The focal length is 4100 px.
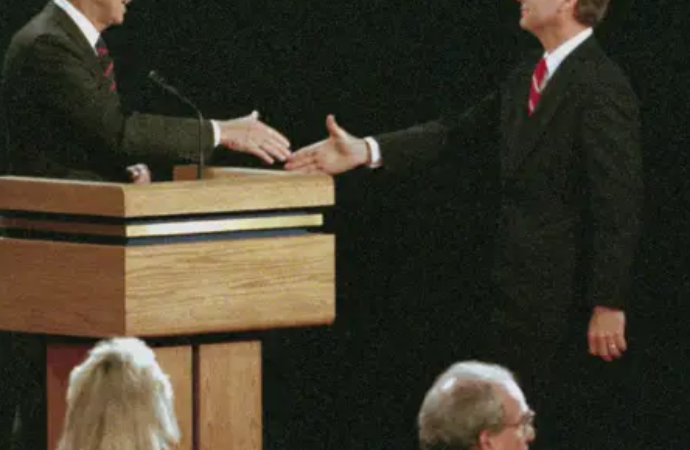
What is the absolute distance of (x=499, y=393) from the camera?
6.77m

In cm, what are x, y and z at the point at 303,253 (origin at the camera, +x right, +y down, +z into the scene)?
(-9, 6, 891)

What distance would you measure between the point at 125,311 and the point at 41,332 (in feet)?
1.41

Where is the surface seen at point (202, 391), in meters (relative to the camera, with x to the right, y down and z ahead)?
(-0.31, 0.36, 8.82)

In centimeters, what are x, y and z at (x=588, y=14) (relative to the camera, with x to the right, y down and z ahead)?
(61, -53, 1024)

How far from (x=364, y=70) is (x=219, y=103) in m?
0.42

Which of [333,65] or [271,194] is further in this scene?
[333,65]

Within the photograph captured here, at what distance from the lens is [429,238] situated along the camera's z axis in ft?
38.0

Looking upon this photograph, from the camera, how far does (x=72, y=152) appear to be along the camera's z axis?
9454mm

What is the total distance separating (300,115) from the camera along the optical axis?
11382mm

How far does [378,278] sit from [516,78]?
51.7 inches

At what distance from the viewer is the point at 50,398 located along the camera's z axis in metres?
8.82

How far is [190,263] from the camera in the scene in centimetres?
855

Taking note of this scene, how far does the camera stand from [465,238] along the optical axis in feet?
37.9

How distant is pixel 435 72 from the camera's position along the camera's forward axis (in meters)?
11.3

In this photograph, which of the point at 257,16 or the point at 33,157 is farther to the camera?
the point at 257,16

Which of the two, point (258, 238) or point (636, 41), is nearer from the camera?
point (258, 238)

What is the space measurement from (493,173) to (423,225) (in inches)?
10.3

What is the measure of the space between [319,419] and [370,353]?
28 cm

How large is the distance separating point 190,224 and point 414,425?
10.4 feet

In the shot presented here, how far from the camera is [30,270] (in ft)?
28.6
